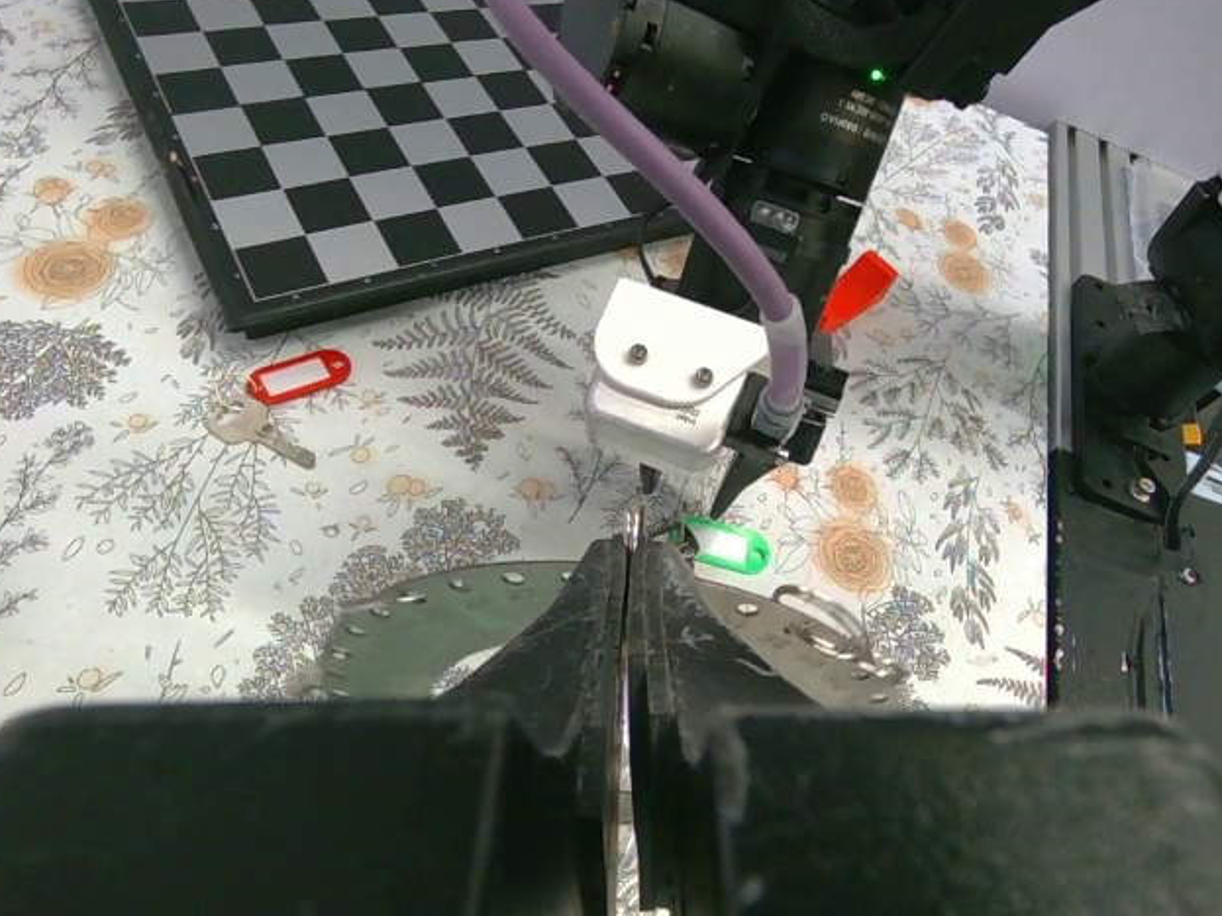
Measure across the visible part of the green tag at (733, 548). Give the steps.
True size ~ 4.1 cm
Edge pixels: (689, 537), (769, 557)
Size in pixels = sqrt((769 - 689)**2 + (557 - 537)**2) = 82 px
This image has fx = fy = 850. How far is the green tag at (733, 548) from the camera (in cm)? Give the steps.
Distance = focal length * true size / size in pixels = 850 * 4.1 / 82 = 42.5 cm
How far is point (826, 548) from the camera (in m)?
0.425
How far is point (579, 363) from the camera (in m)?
0.453
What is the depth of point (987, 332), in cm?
55.1
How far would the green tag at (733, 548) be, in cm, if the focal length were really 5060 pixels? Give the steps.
Distance = focal length * true size / size in pixels = 5060 * 4.1 / 82 = 253.0 cm
